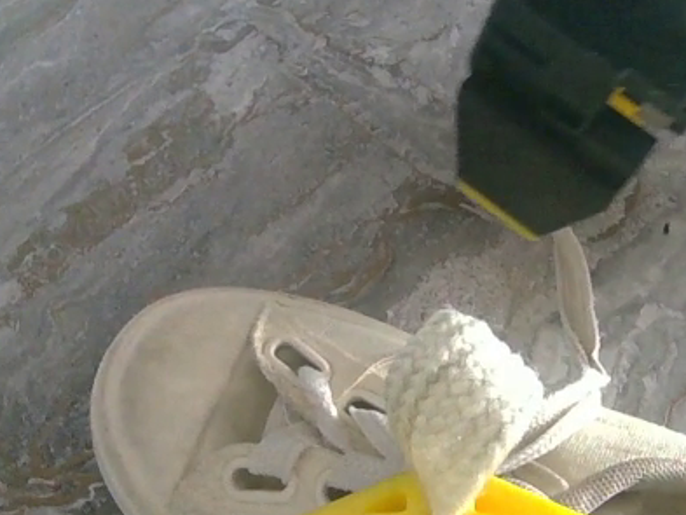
In camera coordinates, pixel 334,390 has a depth of 203 millimeters.
From the viewpoint of this photo, pixel 53,89 is 361 millimeters away.
Pixel 41,367 sits 284 millimeters from the camera.
The real-world distance between pixel 152,123 and pixel 41,367 is approximately 125 millimeters.
